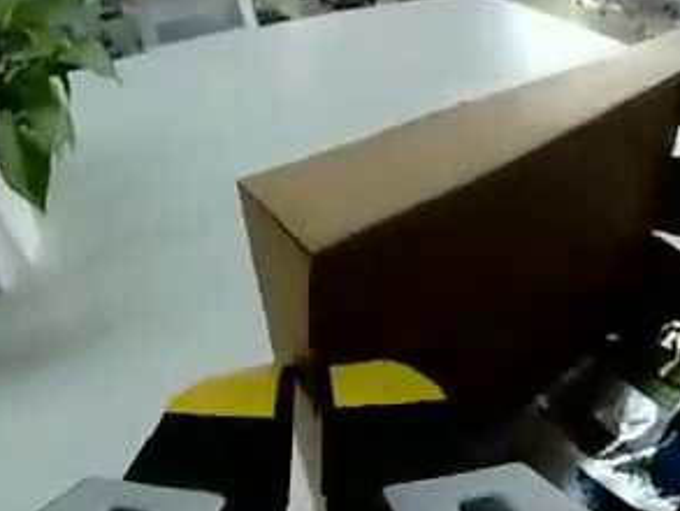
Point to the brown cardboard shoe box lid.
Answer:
(504, 212)

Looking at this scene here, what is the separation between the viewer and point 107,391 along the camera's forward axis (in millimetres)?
334

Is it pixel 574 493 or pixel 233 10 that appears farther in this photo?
pixel 233 10

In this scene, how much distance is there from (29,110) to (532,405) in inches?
15.74

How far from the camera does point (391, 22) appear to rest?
962 mm

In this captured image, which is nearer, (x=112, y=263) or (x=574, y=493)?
(x=574, y=493)

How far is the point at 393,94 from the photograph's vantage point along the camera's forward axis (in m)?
0.69

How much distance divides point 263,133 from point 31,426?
44.6 centimetres

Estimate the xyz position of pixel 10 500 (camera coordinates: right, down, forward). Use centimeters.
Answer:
(-21.3, 18.6, 25.4)

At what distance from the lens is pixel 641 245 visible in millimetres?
292

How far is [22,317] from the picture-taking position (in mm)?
374

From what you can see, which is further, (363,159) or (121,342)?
(121,342)

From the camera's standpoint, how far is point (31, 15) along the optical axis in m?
0.32

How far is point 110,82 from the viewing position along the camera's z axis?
2.455 feet

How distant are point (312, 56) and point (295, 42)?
0.286 ft

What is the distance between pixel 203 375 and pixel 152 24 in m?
1.87

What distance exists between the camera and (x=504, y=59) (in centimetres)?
79.5

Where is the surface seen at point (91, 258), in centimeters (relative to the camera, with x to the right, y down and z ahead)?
(-23.7, 1.2, 43.5)

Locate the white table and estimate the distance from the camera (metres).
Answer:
(110,163), 0.560 metres
